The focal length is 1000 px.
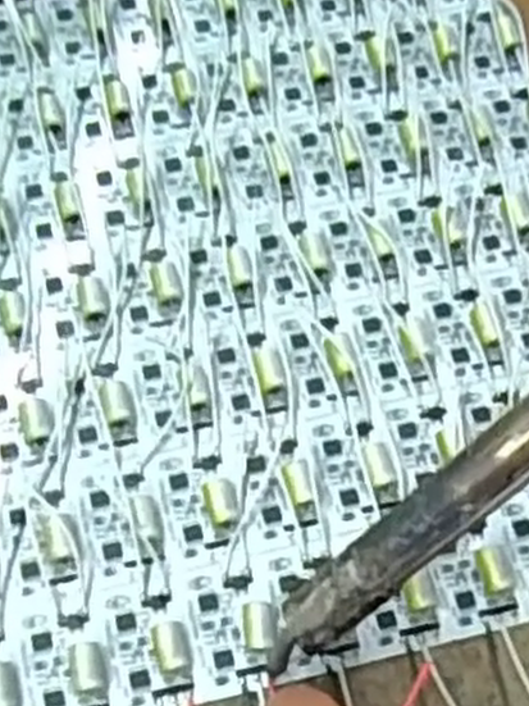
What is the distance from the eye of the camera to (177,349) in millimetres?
298

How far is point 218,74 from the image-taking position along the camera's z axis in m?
0.345

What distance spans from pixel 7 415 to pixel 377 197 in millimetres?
135

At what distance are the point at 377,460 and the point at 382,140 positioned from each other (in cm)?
11.5

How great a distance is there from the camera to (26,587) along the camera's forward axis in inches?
10.35

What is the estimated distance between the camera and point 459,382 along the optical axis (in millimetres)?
299

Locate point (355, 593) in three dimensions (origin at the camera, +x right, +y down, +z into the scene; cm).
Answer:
(2.1, 5.6, 22.9)

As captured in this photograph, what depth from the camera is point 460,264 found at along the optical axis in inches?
12.56

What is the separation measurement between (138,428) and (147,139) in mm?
103

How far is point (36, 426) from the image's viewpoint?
275 millimetres

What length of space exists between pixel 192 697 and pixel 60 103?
7.72 inches

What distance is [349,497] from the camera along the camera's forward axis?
281 mm

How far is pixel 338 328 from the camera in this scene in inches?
12.02

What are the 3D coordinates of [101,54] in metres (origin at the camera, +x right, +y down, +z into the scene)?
(-0.056, -0.100, 0.346)

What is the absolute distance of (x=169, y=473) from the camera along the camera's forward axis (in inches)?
11.05

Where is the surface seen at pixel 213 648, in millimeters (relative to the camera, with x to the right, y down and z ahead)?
(-14, 79, 260)
